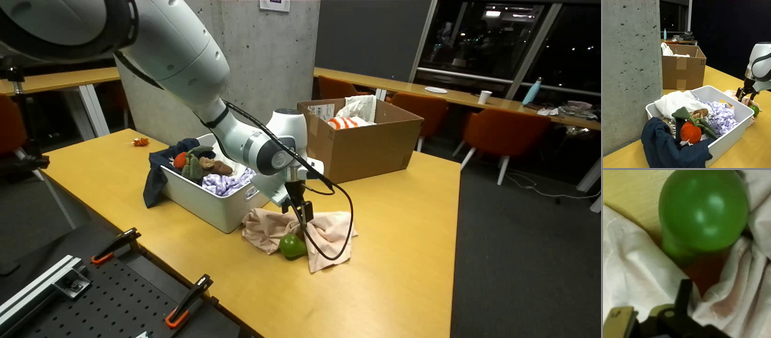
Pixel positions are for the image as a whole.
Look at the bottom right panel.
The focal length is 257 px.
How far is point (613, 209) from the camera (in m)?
0.23
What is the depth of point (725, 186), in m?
0.16
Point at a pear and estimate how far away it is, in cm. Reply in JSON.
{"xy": [704, 206], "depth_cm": 16.0}
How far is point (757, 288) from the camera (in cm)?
20.2
